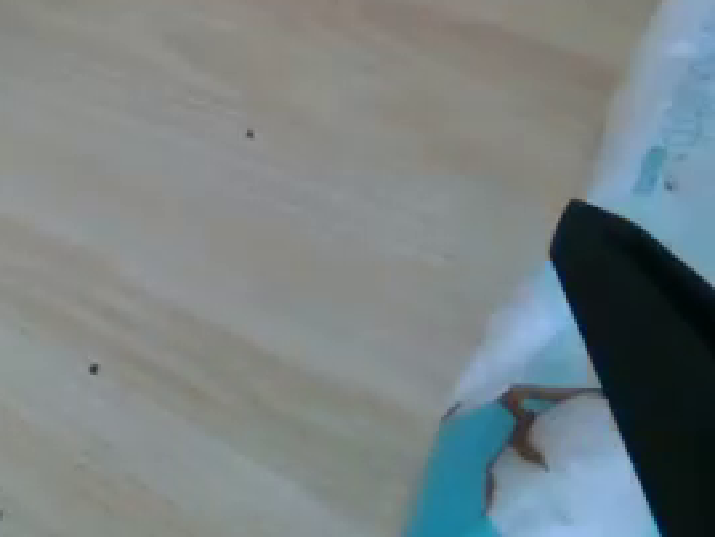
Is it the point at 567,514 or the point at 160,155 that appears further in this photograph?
the point at 160,155

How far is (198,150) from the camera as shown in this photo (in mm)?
324

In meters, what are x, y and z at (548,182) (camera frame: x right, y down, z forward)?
(0.061, -0.028, 0.310)

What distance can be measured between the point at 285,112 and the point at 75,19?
11.1 centimetres

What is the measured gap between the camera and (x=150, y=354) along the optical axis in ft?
0.934

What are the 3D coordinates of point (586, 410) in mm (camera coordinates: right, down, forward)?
(48, 31, 203)

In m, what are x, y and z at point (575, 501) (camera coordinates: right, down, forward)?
(0.043, 0.048, 0.191)

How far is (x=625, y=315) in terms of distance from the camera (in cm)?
11.4

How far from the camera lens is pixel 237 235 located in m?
0.305

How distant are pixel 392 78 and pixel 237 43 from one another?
64 millimetres

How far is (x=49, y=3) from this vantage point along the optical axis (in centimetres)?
36.9

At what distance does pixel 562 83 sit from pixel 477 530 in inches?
7.31

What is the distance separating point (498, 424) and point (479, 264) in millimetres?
94

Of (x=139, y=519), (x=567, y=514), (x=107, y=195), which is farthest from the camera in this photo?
(x=107, y=195)

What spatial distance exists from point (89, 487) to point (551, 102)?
0.206 meters

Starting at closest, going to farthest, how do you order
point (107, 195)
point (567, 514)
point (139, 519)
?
point (567, 514) → point (139, 519) → point (107, 195)

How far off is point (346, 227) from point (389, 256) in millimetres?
18

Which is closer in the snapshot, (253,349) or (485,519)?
(485,519)

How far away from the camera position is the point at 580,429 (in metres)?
0.200

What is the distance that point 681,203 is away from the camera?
0.227m

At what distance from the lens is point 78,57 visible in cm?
35.1

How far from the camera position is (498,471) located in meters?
0.201
